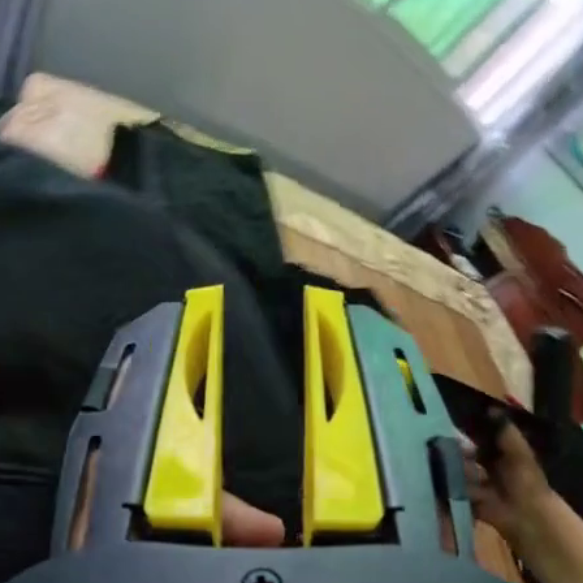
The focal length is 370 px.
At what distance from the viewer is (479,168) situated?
8.067ft

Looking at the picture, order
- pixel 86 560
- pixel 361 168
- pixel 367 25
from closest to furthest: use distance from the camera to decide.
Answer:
1. pixel 86 560
2. pixel 367 25
3. pixel 361 168

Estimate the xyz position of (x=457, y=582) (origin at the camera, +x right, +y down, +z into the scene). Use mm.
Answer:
(29, 47, 46)

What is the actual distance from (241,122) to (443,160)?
1.47 m

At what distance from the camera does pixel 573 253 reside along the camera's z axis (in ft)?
6.57

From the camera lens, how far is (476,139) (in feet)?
7.78

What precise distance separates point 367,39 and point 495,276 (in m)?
1.59

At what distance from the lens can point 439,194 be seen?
253.4 centimetres

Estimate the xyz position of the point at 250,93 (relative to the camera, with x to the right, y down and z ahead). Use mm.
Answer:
(-199, -1041, 1764)

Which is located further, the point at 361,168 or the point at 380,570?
the point at 361,168

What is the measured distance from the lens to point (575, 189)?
2055 millimetres

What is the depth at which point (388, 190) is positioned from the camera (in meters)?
2.52

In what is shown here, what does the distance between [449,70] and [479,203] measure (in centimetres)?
103.1

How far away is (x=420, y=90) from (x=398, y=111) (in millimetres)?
195

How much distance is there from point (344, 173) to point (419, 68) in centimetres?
81.8

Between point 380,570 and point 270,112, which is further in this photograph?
point 270,112

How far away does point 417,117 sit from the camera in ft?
7.02

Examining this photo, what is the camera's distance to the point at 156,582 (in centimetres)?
4.3

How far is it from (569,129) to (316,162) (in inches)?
76.25

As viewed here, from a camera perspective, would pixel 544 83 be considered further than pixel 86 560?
Yes

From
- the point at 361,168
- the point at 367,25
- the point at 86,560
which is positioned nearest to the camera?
the point at 86,560

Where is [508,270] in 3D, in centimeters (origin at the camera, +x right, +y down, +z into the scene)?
(137.8, -14.2, 212.3)

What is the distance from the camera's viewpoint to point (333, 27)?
161.2 centimetres
